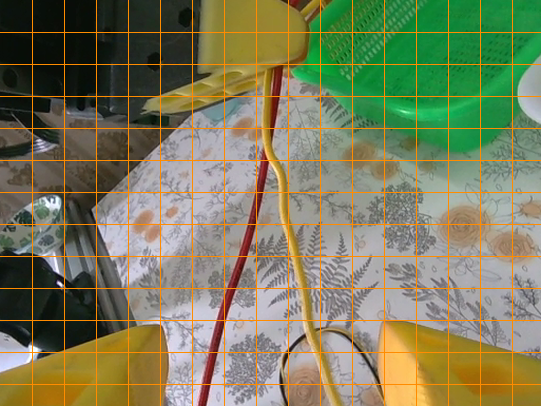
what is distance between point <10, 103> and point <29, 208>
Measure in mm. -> 655
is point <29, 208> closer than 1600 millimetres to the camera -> Yes.
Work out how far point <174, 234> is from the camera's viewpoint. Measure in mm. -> 548
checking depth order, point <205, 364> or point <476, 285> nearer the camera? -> point <476, 285>
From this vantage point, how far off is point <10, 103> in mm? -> 136
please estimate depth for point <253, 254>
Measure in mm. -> 458
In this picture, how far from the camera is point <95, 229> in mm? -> 662
